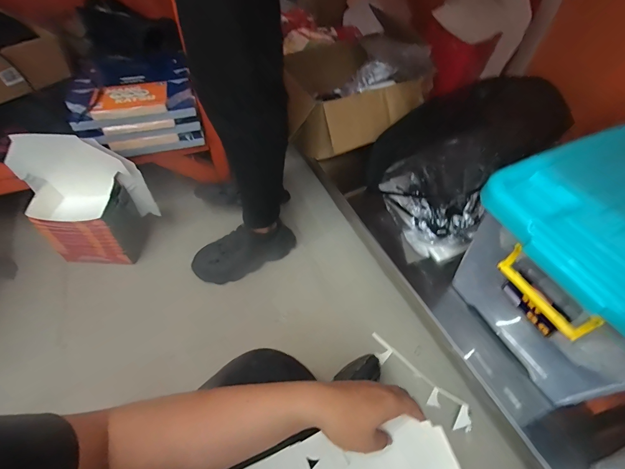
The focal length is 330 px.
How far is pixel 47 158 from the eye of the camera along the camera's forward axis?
69.8cm

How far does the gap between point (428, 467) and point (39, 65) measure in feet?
3.540

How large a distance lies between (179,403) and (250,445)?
9.7 centimetres

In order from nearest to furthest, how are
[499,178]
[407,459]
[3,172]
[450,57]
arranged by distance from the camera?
[407,459], [499,178], [3,172], [450,57]

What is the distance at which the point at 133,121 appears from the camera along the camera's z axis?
0.757m

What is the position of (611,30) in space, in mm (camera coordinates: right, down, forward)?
(711, -485, 782)

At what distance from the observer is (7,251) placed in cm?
77.2

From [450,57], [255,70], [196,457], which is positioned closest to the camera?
[196,457]

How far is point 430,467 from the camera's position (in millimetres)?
429

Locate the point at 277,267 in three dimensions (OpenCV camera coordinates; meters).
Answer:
(-0.095, 0.089, 0.884)

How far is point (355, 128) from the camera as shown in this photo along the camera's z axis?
0.846 metres

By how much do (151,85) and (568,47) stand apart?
1.075 meters

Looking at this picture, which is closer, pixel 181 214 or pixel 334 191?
pixel 181 214

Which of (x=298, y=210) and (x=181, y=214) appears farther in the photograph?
(x=298, y=210)

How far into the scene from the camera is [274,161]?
0.801m

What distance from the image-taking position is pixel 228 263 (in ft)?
2.714

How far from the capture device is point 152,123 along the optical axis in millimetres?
777

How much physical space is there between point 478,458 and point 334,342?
361 millimetres

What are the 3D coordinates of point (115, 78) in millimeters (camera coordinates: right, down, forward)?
(-519, -412, 868)

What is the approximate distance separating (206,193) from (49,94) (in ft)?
1.307

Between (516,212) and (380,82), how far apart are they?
578mm

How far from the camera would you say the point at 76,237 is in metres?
0.739

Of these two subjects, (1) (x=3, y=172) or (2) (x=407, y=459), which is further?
(1) (x=3, y=172)
